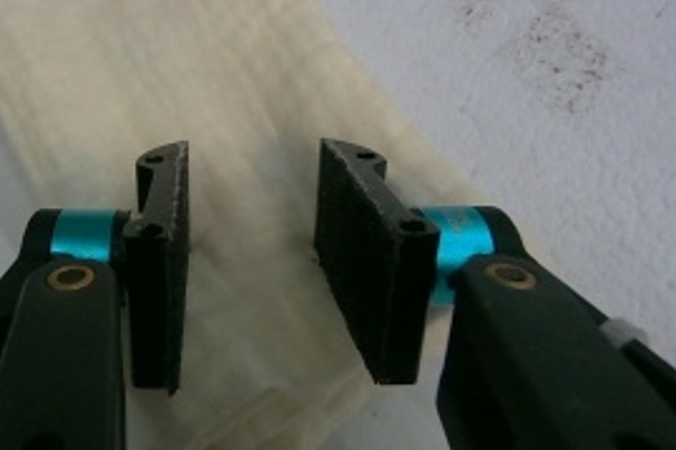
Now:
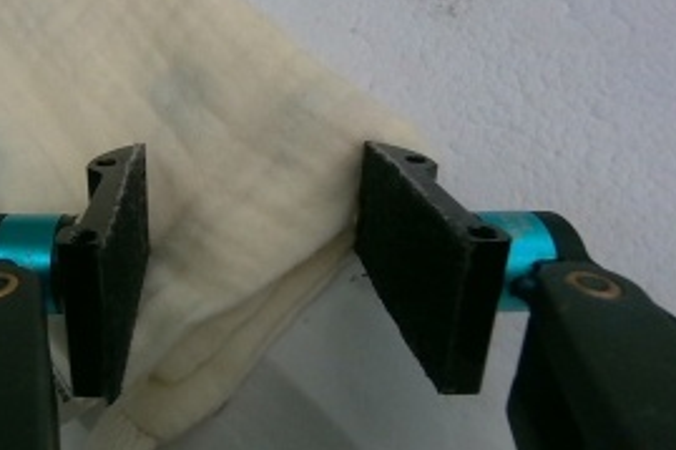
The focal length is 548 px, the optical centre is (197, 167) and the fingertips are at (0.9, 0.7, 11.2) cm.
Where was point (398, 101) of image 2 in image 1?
[500, 195]
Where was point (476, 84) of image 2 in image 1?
[588, 191]
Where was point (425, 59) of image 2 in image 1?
[536, 154]
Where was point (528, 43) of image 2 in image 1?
[652, 157]
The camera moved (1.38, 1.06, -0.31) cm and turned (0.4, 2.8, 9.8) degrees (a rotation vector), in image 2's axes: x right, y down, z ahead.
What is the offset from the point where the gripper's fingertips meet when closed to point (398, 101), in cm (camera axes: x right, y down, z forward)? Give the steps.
Match in image 1: (500, 195)
Lens distortion: small
Corrected for the turn = (500, 195) rotated by (-0.4, -2.8, -9.8) degrees = (467, 150)
Disparity in x = 467 - 398 = 69 px
Pixels from centre = 467 - 197 = 270 px
Depth = (focal length * move right - pixels from centre * move ahead) / disparity = (548 * 1.38 - 270 * (-0.31)) / 69 = (756.24 - (-83.7)) / 69 = 839.94 / 69 = 12.2 cm
Right of the camera = (x - centre x) * depth / focal length = (398 - 197) * 12.2 / 548 = 4.5 cm
Down from the camera = (y - centre y) * depth / focal length = (101 - 167) * 12.2 / 548 = -1.5 cm
Offset = (right, down, depth) - fingertips = (4.5, -1.5, 12.2) - (0.9, 0.7, 11.2) = (3.6, -2.2, 1.0) cm
Between the fingers? no
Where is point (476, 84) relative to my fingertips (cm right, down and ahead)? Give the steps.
Match in image 1: (588, 191)
Lens distortion: small
Corrected for the turn = (588, 191) rotated by (-0.4, -2.8, -9.8) degrees = (548, 131)
Disparity in x = 548 - 476 = 72 px
Pixels from centre = 548 - 197 = 351 px
Depth = (focal length * move right - pixels from centre * move ahead) / disparity = (548 * 1.38 - 351 * (-0.31)) / 72 = (756.24 - (-108.81)) / 72 = 865.05 / 72 = 12.0 cm
Right of the camera = (x - centre x) * depth / focal length = (476 - 197) * 12.0 / 548 = 6.1 cm
Down from the camera = (y - centre y) * depth / focal length = (84 - 167) * 12.0 / 548 = -1.8 cm
Offset = (right, down, depth) - fingertips = (6.1, -1.8, 12.0) - (0.9, 0.7, 11.2) = (5.2, -2.5, 0.8) cm
Between the fingers? no
